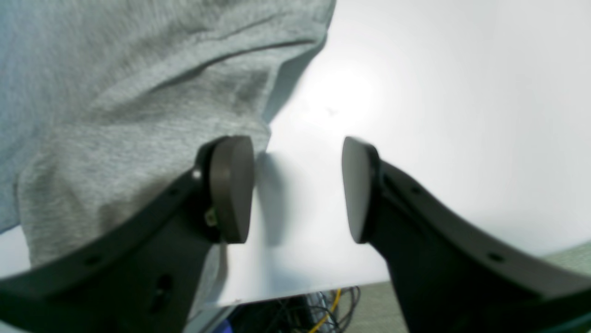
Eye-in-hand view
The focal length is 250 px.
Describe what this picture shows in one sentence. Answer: A black two-fingered gripper is open over a white surface beside a rumpled grey cloth, with some wires visible past the surface's edge.
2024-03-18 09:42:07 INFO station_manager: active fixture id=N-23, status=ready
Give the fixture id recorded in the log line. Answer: N-23
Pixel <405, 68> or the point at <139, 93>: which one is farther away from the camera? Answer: point at <139, 93>
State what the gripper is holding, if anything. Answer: Nothing clearly held; its fingers are open.
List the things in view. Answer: Grey cloth, white surface, black gripper fingers, wires
